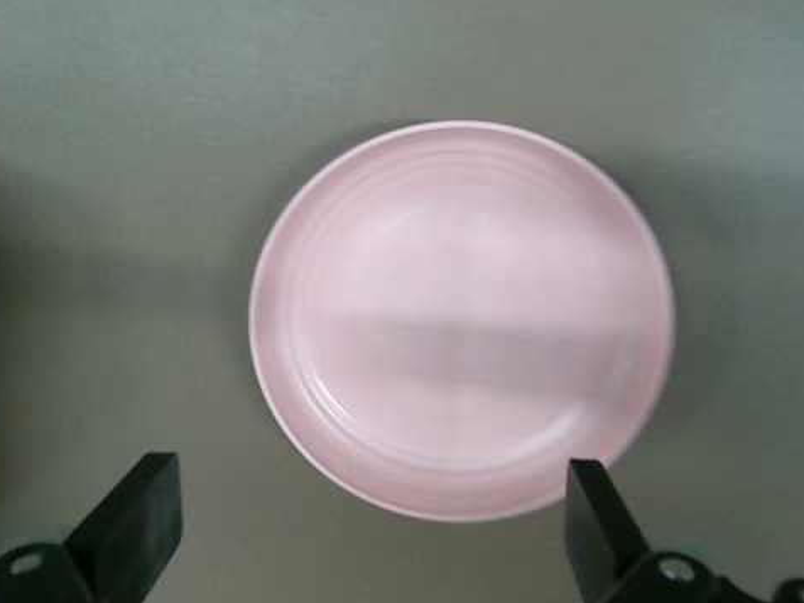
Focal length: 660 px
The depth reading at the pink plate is 13.0 inches.
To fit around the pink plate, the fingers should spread 8.0 inches.
